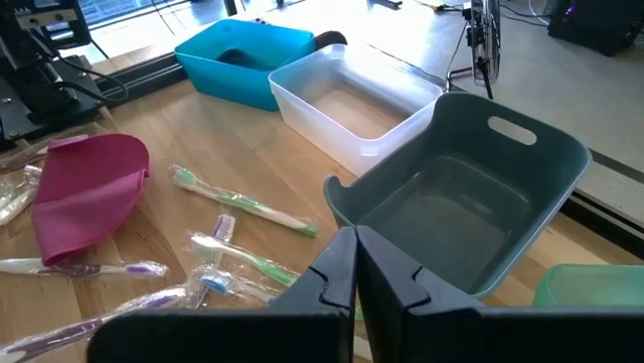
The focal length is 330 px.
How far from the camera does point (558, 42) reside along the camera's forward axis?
2276 millimetres

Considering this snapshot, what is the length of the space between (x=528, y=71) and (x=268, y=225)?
2.294 m

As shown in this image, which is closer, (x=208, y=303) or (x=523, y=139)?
(x=208, y=303)

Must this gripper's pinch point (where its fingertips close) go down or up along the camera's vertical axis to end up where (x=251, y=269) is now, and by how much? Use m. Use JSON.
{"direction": "down", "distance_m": 0.060}

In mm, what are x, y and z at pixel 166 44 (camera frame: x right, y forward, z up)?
(-316, 633, 265)

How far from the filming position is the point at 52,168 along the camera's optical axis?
0.370m

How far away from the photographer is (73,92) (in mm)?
490

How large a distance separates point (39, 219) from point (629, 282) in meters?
0.504

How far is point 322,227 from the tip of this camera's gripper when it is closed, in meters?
0.223

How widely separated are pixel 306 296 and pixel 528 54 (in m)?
2.669

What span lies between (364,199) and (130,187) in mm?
245

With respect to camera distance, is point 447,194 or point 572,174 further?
point 447,194

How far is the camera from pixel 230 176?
386mm

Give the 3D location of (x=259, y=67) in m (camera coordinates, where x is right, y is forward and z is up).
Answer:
(-0.119, 0.554, 0.194)

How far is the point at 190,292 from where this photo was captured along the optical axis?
27.6cm

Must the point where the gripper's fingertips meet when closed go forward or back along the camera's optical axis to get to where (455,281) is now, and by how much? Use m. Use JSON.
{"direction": "forward", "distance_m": 0.171}

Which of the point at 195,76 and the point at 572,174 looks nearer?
the point at 572,174

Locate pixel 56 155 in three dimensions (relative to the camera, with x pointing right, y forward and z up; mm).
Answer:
(-316, 377, 30)

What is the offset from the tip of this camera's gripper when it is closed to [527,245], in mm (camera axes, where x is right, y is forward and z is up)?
(118, 103, -23)

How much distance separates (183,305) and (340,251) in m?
0.241

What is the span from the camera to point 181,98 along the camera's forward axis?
509 millimetres

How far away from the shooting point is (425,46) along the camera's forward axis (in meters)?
2.319

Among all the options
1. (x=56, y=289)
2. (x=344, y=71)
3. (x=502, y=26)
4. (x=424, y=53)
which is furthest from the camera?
(x=502, y=26)

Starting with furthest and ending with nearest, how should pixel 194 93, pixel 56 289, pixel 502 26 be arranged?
pixel 502 26, pixel 194 93, pixel 56 289

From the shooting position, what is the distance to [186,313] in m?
0.035

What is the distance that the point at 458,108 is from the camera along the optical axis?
340 mm

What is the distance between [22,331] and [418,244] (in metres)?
0.349
